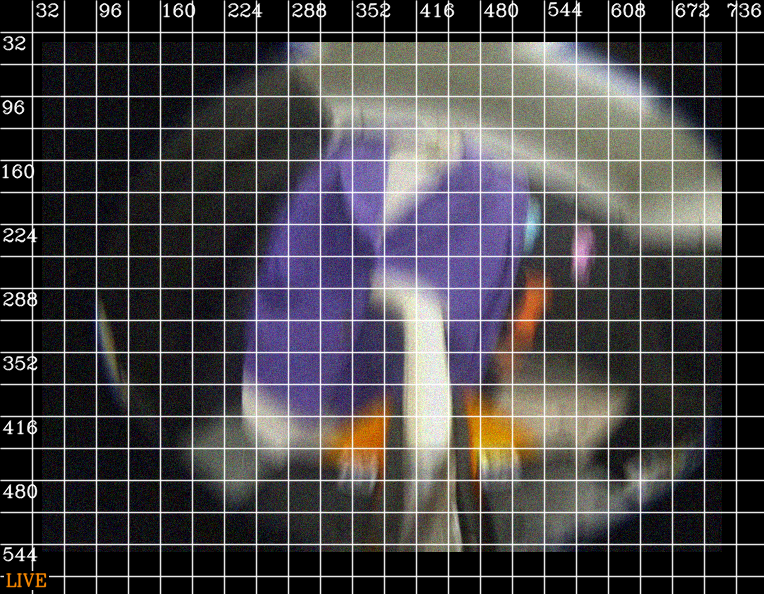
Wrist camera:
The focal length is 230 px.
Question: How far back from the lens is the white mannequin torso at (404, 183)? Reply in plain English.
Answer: The white mannequin torso at (404, 183) sits about 360 mm away.

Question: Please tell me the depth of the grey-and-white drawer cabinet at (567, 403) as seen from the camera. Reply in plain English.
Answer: Roughly 353 mm from the viewpoint.

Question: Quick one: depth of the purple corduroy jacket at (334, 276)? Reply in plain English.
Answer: Looks like 354 mm.

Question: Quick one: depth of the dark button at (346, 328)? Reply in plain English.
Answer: Its depth is about 338 mm.

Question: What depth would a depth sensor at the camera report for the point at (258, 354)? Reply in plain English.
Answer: 382 mm, roughly.

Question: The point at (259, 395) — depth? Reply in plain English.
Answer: I'd say 395 mm.

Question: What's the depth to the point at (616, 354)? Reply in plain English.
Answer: It's roughly 737 mm from the lens.

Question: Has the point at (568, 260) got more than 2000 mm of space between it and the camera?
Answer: nope

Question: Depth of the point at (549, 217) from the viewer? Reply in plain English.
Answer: Roughly 914 mm.

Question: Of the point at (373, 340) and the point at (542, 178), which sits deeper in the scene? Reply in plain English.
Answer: The more distant is the point at (542, 178).

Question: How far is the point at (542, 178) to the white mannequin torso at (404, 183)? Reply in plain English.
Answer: About 1182 mm apart.

